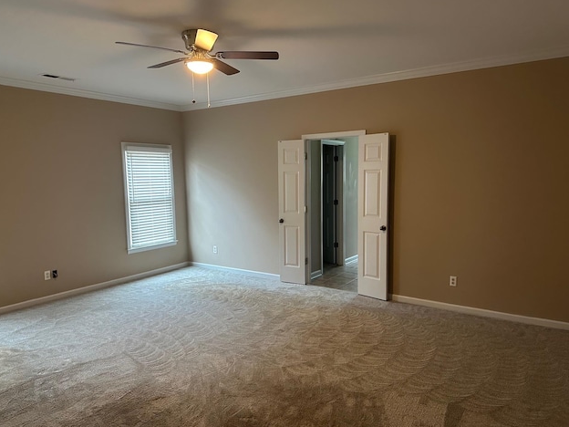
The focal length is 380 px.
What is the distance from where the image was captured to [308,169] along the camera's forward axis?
18.0ft

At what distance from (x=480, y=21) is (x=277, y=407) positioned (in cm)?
326

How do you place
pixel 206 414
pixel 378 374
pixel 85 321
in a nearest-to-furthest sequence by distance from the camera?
pixel 206 414 → pixel 378 374 → pixel 85 321

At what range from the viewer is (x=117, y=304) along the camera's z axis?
484 centimetres

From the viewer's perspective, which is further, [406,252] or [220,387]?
[406,252]

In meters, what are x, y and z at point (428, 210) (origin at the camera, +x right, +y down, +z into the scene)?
(1.71, -0.04, 4.55)

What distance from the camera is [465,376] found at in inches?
118

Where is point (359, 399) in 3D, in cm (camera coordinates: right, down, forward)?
(54, 132, 272)

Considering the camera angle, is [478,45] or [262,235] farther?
[262,235]

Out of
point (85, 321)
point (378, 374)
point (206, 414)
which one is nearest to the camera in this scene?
point (206, 414)

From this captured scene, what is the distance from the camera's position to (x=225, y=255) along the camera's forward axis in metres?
6.44

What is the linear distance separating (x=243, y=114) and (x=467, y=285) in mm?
3975

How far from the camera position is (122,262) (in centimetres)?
587

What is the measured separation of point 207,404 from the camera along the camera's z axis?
2680 millimetres

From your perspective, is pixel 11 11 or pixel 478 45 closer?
pixel 11 11

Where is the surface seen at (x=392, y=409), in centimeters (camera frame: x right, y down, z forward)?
(74, 134, 260)

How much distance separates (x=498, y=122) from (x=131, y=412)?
4.30 metres

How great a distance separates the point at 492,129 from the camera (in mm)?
4089

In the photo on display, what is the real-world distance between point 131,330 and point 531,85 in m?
4.81

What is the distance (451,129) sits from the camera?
432 cm

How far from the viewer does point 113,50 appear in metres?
3.60

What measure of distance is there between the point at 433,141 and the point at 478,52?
1022 millimetres

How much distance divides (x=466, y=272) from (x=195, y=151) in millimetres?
4601
